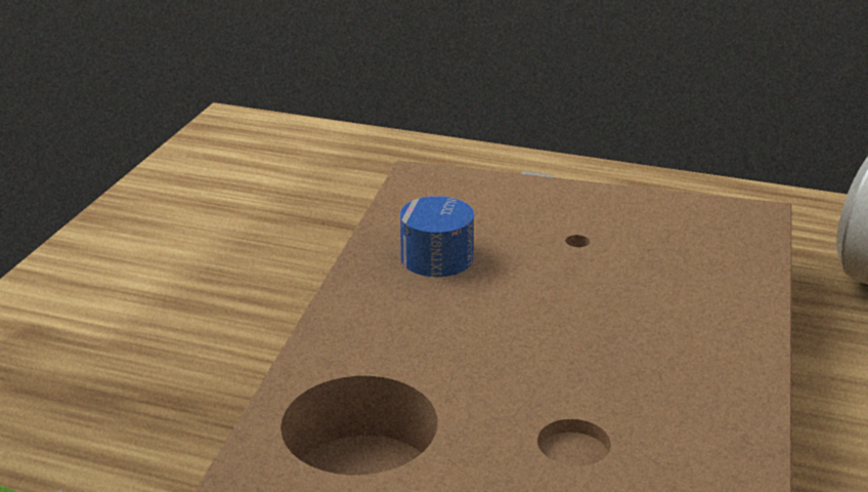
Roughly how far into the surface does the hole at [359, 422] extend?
21mm
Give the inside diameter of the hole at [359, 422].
41mm
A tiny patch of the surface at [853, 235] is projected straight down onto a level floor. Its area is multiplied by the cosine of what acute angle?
88 degrees
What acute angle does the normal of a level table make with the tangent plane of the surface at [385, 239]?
90 degrees
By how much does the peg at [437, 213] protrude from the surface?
16mm
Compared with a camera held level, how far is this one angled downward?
31 degrees
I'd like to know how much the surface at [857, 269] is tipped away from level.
60 degrees
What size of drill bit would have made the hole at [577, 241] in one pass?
8mm
